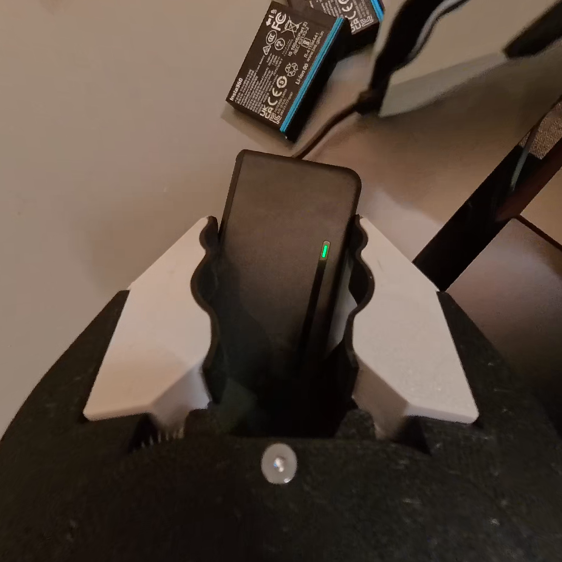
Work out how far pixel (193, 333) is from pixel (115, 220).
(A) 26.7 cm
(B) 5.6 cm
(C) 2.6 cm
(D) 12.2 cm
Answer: (D) 12.2 cm
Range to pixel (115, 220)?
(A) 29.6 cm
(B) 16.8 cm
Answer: (B) 16.8 cm
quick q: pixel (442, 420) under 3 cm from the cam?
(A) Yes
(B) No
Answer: (B) No
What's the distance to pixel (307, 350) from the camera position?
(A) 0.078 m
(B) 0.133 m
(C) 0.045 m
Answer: (B) 0.133 m
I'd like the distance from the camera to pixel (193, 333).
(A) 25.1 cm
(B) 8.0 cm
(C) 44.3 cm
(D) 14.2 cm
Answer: (B) 8.0 cm
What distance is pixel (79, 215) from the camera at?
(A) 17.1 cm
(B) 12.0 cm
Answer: (A) 17.1 cm
